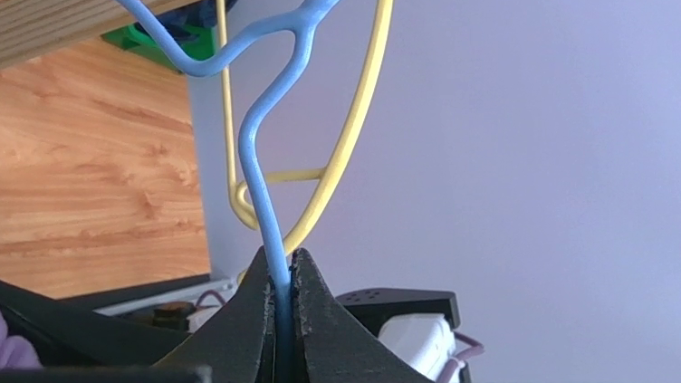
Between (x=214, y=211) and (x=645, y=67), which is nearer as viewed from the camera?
(x=645, y=67)

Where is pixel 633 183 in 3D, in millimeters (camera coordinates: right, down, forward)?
(403, -12, 849)

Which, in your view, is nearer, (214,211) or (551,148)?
(551,148)

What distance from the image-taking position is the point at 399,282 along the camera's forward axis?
0.946 metres

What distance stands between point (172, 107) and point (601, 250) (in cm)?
69.5

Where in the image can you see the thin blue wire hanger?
(300,22)

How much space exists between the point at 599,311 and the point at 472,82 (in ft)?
1.235

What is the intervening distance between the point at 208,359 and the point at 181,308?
667 millimetres

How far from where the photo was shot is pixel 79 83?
758mm

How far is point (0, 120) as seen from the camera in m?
0.625

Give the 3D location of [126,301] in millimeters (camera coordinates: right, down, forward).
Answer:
(-294, 150, 780)

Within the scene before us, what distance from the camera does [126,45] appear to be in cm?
84.6

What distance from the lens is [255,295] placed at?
0.358ft

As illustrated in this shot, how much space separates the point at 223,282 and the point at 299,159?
0.248 metres

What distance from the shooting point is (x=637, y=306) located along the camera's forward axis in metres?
0.847

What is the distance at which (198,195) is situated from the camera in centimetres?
100.3

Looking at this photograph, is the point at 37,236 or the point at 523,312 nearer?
the point at 37,236

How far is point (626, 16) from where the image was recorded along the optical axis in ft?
2.804
